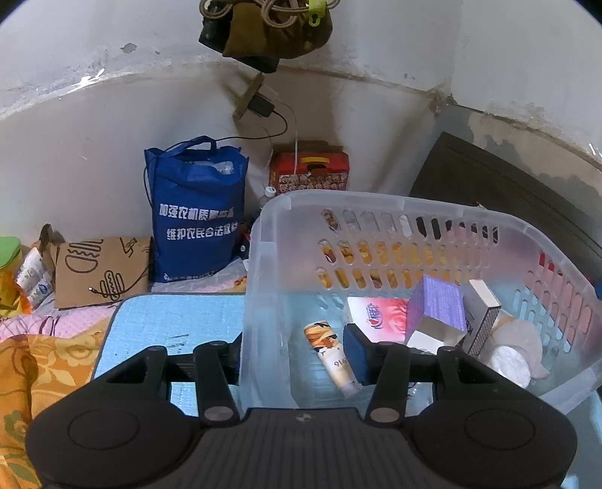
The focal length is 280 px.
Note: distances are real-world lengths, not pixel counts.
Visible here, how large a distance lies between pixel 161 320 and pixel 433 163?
1.151 metres

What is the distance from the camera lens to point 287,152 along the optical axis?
80.4cm

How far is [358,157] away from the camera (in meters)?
0.940

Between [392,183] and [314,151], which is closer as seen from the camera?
[314,151]

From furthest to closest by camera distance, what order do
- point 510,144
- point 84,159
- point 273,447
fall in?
1. point 510,144
2. point 84,159
3. point 273,447

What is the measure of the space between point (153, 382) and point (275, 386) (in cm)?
4.2

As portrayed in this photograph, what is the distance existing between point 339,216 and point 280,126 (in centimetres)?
66.4

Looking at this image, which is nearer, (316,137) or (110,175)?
(110,175)

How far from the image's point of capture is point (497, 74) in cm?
68.4

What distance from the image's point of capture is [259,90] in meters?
0.614

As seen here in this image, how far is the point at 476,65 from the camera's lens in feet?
2.449

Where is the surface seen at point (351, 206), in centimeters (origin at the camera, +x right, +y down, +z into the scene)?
(3.6, -4.7, 20.1)

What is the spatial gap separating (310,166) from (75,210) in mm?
723

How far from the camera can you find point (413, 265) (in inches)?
9.22

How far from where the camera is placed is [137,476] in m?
0.036

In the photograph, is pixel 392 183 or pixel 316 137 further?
pixel 392 183

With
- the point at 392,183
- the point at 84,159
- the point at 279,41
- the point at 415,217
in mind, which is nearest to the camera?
the point at 415,217

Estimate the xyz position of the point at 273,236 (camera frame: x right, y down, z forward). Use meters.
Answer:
(-0.016, -0.018, 0.151)

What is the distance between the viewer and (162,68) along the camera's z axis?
48.6cm

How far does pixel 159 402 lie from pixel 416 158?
1.248 m

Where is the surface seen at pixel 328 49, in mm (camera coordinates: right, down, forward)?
(76, -656, 641)

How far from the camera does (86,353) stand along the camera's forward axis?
1.455 feet

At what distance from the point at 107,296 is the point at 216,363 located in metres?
0.714
